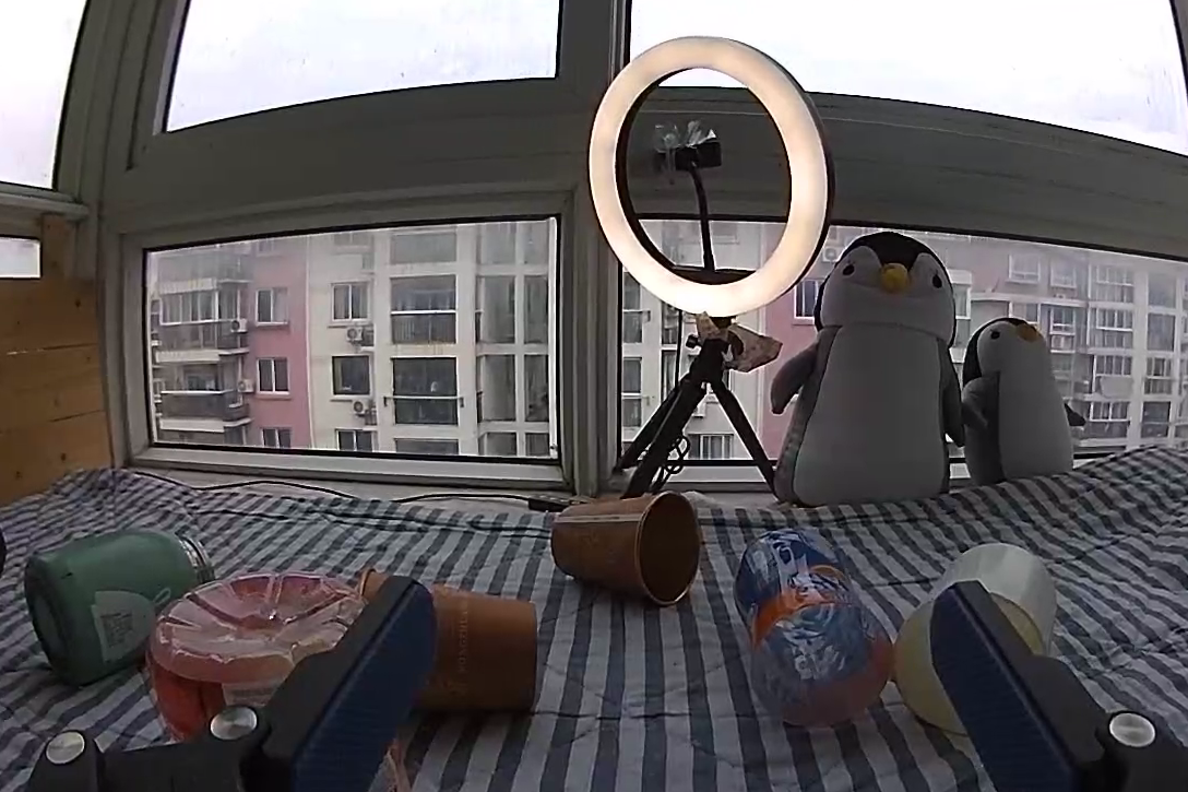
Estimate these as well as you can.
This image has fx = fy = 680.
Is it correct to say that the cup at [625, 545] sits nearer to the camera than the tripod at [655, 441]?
yes
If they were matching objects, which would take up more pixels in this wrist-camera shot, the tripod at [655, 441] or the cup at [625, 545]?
the cup
